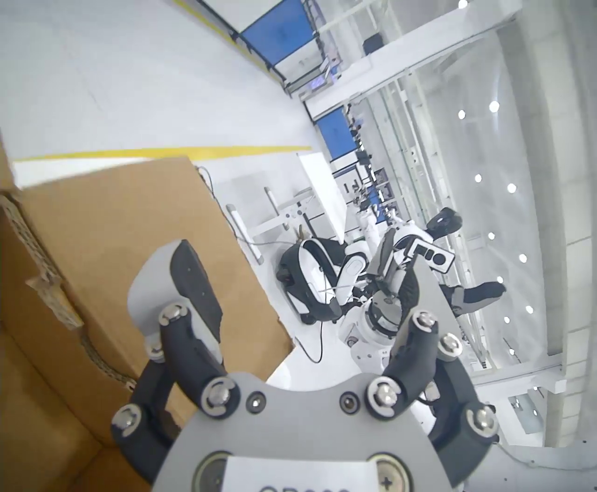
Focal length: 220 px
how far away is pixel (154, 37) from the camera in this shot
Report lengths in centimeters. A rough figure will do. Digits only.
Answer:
145
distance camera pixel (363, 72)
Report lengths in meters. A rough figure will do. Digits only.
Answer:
4.89
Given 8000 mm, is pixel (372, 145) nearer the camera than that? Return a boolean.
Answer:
True
